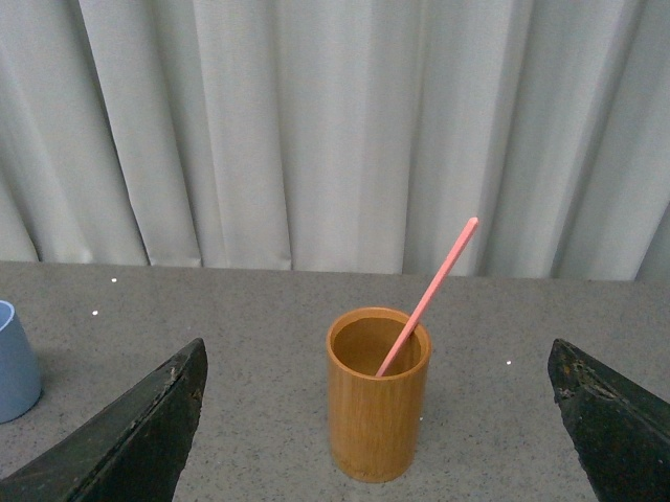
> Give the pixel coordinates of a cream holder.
I can't tell, because I don't see any cream holder.
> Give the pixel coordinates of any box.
I don't see any box in this image.
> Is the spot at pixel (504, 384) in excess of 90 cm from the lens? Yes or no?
no
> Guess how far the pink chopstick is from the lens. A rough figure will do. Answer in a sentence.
From the viewpoint of this photo, the pink chopstick is 32 cm away.
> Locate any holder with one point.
(377, 409)
